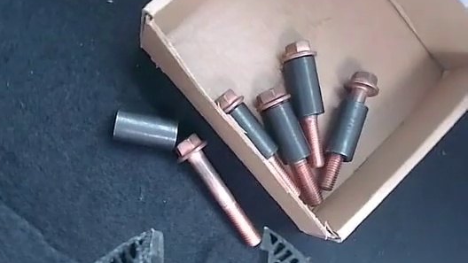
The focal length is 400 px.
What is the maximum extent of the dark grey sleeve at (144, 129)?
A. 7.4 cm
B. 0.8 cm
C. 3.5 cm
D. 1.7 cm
C. 3.5 cm
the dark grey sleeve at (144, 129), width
1.7 cm
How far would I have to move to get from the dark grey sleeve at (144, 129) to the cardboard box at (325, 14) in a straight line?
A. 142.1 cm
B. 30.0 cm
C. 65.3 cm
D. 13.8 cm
D. 13.8 cm
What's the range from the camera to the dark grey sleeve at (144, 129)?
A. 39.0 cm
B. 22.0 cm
B. 22.0 cm
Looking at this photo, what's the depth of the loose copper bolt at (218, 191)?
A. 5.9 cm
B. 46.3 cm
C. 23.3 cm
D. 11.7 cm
C. 23.3 cm
